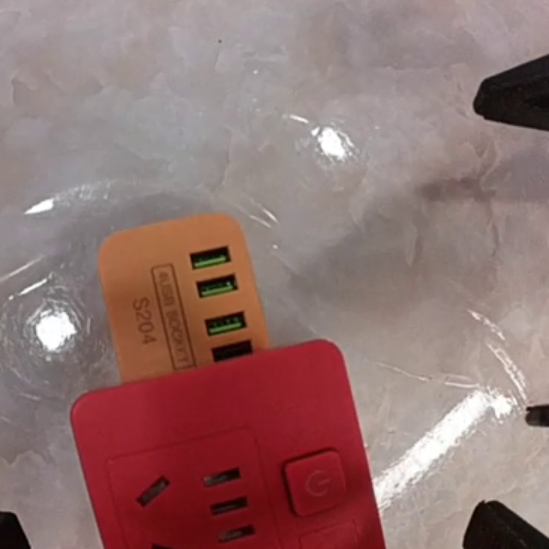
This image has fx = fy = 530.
[request] Moving straight at a fixed speed, which of the orange power strip or the adapter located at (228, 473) would take the camera more seconds to touch?
[reply] The orange power strip.
[request] Is less or more of the orange power strip found on the photo's right half than on its left half?
[reply] Less.
